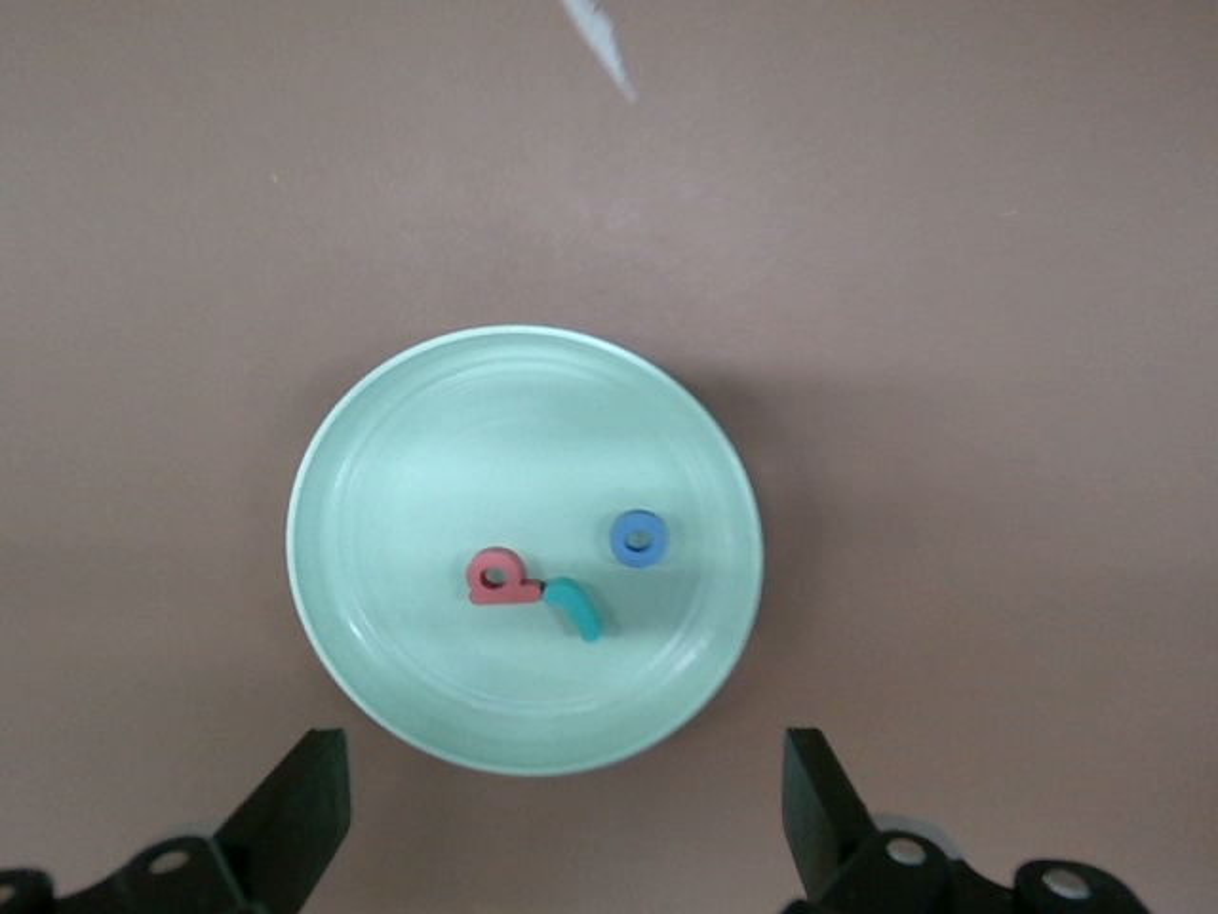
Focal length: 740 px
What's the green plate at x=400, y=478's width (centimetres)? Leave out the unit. 19.9
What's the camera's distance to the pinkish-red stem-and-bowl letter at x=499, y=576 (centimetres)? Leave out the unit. 33.1
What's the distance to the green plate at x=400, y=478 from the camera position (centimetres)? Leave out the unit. 31.9
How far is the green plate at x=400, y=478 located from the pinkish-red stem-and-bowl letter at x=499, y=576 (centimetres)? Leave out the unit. 6.1
